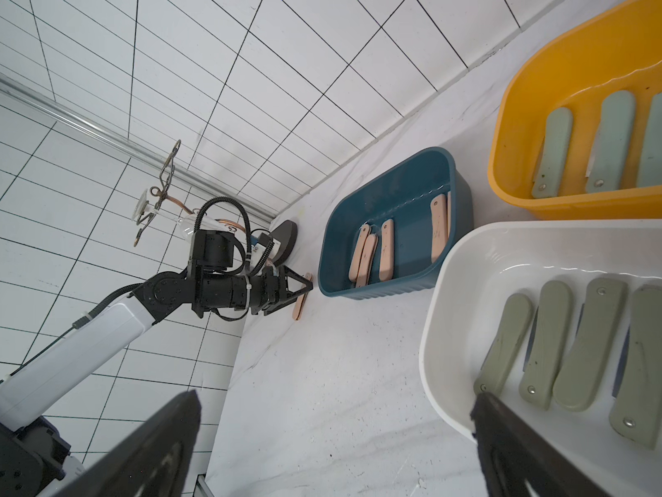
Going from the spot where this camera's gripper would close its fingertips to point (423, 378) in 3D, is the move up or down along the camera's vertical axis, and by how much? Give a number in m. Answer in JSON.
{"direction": "down", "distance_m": 0.059}

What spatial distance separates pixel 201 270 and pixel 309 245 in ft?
0.87

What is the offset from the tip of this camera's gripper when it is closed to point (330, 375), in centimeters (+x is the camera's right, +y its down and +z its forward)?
(-0.3, 14.1, 35.6)

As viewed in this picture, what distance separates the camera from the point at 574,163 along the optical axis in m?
0.26

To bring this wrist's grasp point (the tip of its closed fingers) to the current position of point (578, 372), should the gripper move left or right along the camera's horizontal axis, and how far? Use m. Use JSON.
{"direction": "right", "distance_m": 0.186}

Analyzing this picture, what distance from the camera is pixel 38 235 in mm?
649

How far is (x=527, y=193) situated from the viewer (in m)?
0.28

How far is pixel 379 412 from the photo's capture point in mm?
352

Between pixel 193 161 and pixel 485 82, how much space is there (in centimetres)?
76.0

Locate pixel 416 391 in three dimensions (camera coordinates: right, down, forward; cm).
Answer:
(9.9, 15.5, 32.2)

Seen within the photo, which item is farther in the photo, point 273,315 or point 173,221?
point 173,221

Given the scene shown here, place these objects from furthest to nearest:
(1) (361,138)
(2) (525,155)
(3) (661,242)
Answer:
(1) (361,138)
(2) (525,155)
(3) (661,242)

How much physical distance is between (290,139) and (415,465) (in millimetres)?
628

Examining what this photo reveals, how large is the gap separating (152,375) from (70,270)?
0.999 ft

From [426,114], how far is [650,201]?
36.2 centimetres

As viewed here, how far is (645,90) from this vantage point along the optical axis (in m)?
0.24

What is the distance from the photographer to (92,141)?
2.490 feet

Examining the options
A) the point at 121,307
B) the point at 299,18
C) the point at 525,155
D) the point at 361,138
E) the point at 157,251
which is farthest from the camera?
the point at 157,251

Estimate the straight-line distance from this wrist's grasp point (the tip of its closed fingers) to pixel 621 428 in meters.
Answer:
0.22

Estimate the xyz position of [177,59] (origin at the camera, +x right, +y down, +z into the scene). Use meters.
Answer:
(-0.300, -0.344, 0.546)

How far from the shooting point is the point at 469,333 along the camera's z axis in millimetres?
283

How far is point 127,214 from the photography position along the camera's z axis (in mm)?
765

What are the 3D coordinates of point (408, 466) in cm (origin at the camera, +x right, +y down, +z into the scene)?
(8.4, 22.0, 29.9)

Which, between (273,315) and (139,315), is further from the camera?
(273,315)

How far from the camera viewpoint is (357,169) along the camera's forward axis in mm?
610

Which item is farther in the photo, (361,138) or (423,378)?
(361,138)

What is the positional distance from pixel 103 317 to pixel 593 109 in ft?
2.05
